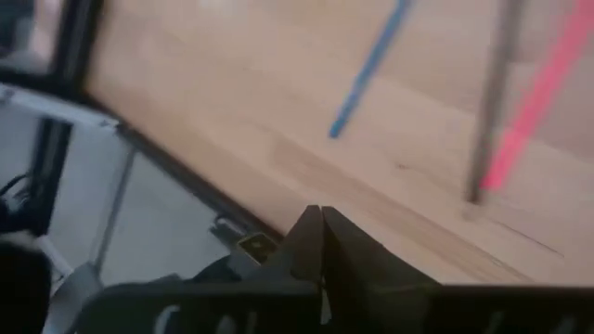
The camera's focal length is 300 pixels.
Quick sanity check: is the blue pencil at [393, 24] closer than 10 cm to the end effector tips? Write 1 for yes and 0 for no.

0

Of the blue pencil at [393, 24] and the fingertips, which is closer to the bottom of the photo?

the fingertips

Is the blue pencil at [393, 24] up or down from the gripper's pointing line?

up

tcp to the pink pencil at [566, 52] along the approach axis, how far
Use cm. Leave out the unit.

13.2

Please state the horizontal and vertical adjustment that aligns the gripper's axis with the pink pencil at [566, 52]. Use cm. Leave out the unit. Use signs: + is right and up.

18.1, 5.8

